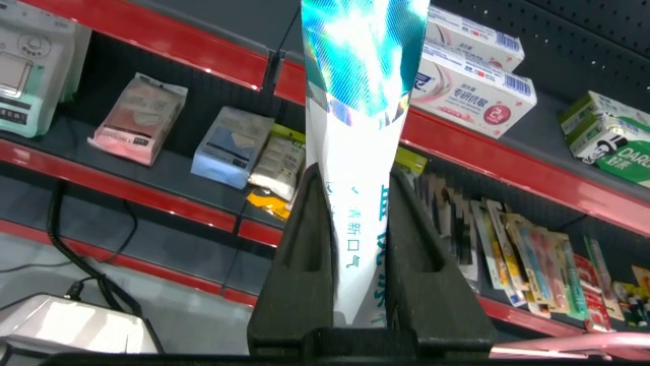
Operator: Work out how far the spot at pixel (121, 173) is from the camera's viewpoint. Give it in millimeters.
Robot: 667 mm
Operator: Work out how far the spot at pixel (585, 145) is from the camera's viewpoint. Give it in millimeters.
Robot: 407 mm
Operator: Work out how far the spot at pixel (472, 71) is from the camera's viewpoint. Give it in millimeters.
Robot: 325 mm
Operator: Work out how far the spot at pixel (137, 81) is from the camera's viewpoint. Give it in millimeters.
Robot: 743 mm
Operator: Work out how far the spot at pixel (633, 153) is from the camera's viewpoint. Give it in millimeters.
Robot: 405 mm
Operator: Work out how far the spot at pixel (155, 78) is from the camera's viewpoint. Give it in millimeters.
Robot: 782 mm
